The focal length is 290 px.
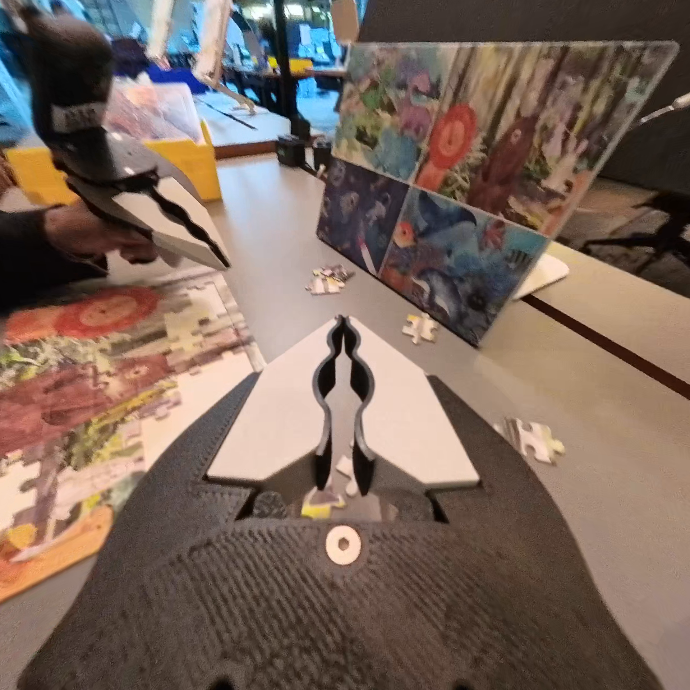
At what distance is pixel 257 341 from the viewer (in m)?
0.29

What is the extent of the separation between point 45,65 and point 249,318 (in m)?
0.22

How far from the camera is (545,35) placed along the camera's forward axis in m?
0.23

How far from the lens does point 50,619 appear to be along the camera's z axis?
15.0 centimetres

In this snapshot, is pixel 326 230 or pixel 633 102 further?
pixel 326 230

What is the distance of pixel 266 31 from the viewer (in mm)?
3861

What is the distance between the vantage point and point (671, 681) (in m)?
0.14

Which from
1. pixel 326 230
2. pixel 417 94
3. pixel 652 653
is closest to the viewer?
pixel 652 653

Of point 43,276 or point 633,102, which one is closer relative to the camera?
point 633,102

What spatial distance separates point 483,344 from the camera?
0.29 m

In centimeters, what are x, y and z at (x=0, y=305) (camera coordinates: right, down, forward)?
(-38.1, -4.4, 32.0)

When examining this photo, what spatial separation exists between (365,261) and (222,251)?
0.594ft

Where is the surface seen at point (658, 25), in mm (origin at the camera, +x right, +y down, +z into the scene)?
(204, -208, 188)

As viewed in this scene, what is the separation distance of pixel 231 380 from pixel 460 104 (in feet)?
1.05

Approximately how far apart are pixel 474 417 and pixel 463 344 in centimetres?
23.1

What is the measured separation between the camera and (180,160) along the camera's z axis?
49.2cm

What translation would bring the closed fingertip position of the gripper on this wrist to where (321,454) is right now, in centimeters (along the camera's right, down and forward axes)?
(-0.6, 4.1, -8.3)

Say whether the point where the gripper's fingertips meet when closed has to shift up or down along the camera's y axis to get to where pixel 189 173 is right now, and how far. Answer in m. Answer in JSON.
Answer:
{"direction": "up", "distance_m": 0.288}

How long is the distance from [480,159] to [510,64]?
62 mm

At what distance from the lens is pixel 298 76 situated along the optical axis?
296.4 centimetres

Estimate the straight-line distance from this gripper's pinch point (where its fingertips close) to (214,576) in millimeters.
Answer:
120

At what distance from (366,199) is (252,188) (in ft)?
1.19

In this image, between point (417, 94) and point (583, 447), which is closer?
point (583, 447)

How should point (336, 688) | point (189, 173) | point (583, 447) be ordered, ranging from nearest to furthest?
point (336, 688), point (583, 447), point (189, 173)

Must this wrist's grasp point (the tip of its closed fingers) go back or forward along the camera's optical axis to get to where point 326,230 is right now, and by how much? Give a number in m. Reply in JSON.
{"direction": "forward", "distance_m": 0.280}

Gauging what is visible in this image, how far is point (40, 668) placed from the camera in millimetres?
40

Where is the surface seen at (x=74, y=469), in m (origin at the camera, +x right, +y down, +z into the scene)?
(-0.188, 0.087, 0.202)
